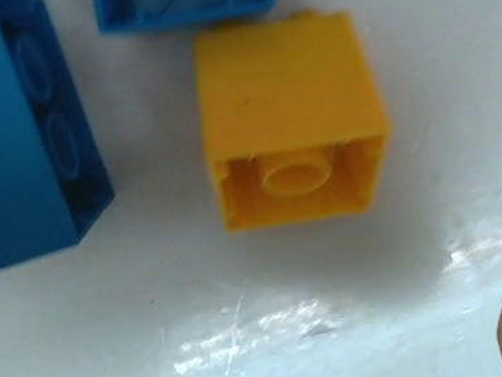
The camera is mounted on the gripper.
Cam view up-or-down from the gripper axis for the orange-yellow brick at (x=291, y=119): up
